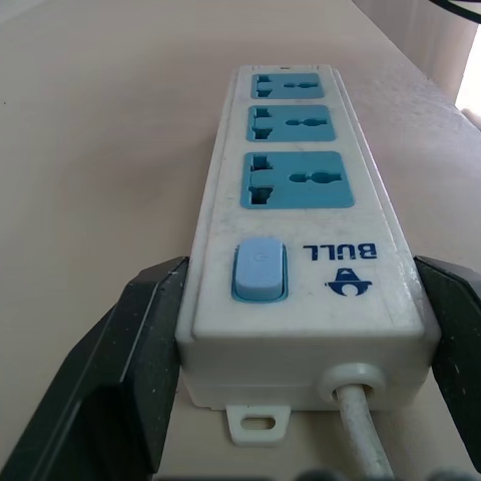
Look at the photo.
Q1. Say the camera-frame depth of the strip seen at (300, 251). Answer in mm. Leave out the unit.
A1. 101

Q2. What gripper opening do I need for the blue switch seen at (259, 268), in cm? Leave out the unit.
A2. 1.2

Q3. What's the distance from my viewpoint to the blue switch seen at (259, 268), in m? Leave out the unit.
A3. 0.092

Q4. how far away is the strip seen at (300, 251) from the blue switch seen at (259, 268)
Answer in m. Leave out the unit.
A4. 0.014

